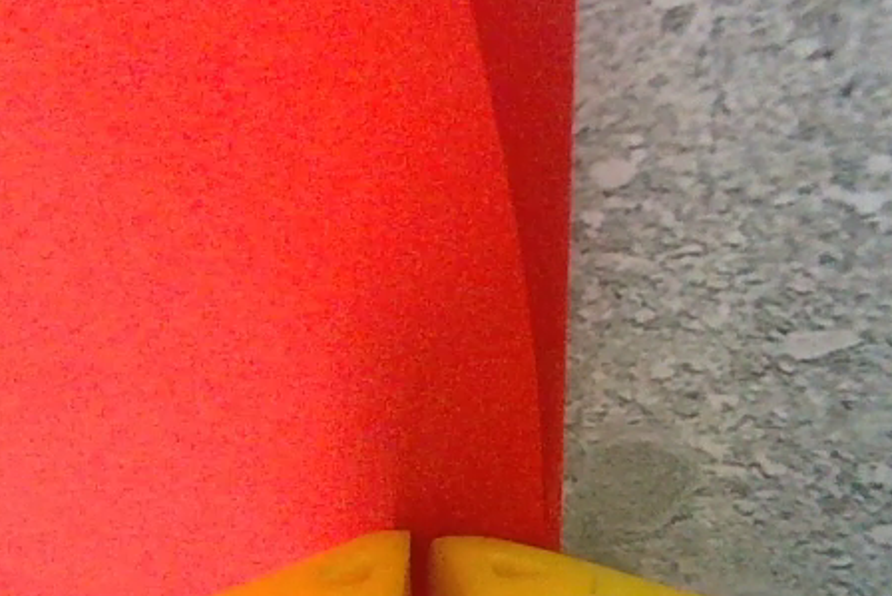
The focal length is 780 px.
Input: How much higher or lower than the tool line is the red sheet at (200, 188), as seen by the wrist camera, in cm?
Output: Up by 4.5 cm
Input: What is the lateral distance, with direction, from the gripper tips to the red sheet at (200, 188), in cm?
Output: Left by 2.6 cm
Input: How far should the end effector advance along its axis to be level with the red sheet at (200, 188), in cm?
Output: Approx. 0.7 cm
